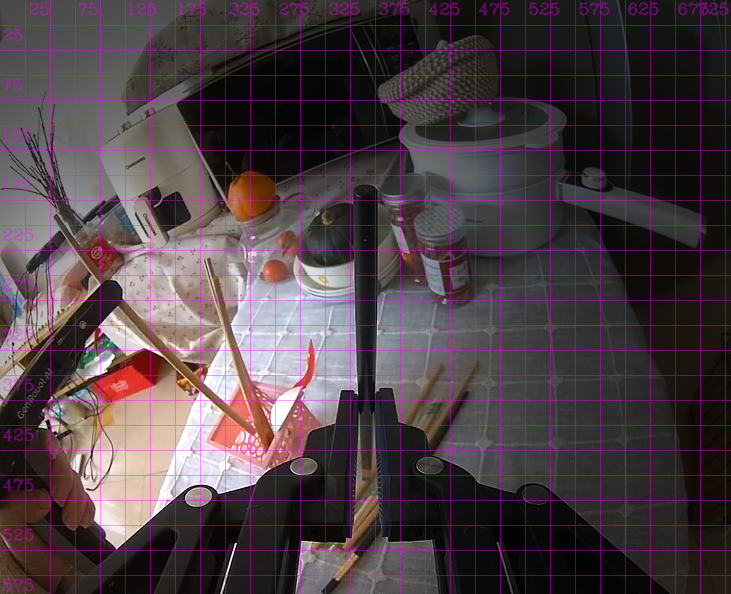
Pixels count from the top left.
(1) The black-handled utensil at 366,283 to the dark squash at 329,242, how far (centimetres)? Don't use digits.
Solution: thirty-six centimetres
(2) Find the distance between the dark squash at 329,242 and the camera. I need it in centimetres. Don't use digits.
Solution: forty-five centimetres
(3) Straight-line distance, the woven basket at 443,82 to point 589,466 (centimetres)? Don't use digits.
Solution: forty-four centimetres
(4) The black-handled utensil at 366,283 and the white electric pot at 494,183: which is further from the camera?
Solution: the white electric pot
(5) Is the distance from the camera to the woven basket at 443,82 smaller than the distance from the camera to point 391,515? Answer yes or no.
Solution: no
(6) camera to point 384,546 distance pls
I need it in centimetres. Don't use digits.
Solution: twenty-five centimetres
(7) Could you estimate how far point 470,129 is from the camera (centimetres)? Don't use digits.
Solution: thirty-eight centimetres
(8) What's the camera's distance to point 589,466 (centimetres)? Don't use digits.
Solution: twenty-three centimetres
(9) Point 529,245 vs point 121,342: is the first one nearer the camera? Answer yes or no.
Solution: yes
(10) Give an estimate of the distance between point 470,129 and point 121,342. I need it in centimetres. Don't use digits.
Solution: ninety centimetres
